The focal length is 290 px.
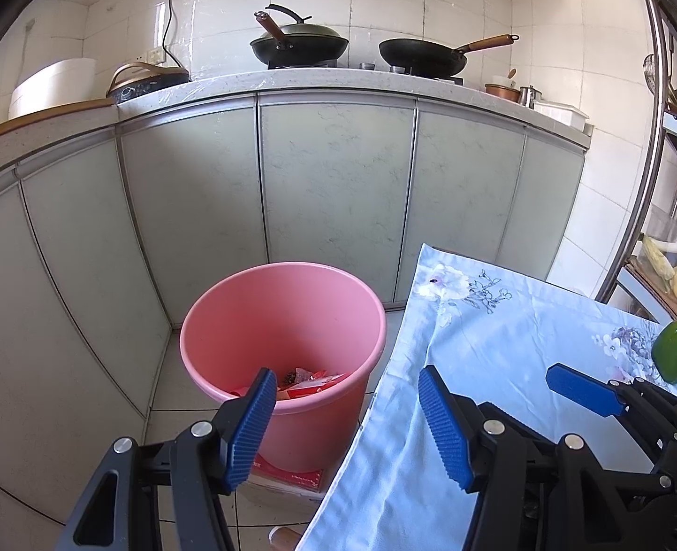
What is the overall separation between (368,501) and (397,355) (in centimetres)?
14.0

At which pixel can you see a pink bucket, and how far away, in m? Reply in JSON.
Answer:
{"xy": [281, 328], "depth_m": 0.421}

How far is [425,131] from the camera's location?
674 millimetres

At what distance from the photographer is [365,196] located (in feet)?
2.473

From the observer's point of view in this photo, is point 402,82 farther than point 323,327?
Yes

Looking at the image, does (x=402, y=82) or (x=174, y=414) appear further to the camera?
(x=174, y=414)

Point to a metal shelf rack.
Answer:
(656, 135)

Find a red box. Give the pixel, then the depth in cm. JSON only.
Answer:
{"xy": [291, 477], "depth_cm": 34.2}

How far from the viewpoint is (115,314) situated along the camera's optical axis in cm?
53.3

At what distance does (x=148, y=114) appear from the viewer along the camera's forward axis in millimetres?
512

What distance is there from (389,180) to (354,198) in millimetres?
105

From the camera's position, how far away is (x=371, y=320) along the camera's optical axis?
0.320m

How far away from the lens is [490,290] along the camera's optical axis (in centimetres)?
35.6

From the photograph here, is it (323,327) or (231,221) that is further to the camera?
(231,221)

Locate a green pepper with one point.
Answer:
(675, 358)

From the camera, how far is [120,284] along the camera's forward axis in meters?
0.567

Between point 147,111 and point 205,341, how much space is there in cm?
59.6

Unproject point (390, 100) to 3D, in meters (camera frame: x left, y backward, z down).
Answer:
(-0.123, -0.618, -0.435)

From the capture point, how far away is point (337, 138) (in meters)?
0.655

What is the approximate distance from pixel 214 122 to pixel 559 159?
1.095 m

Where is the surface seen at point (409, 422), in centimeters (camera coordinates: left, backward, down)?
(-5.7, -20.7, 11.8)
